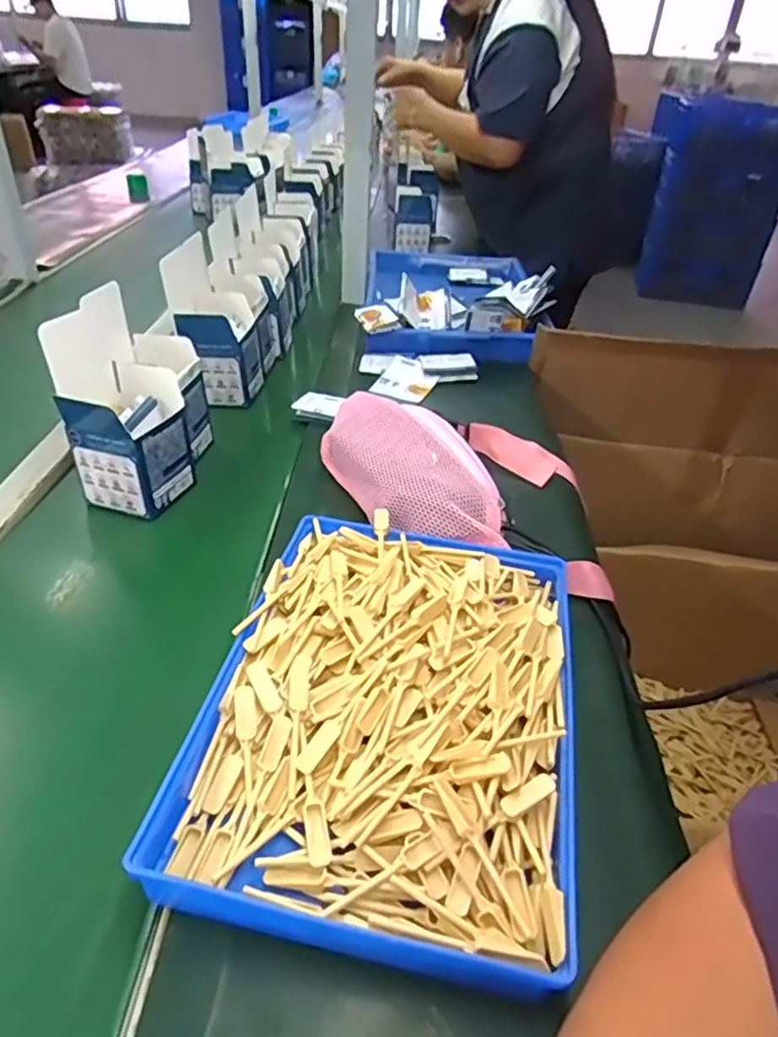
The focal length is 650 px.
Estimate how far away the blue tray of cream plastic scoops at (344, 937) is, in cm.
45.2
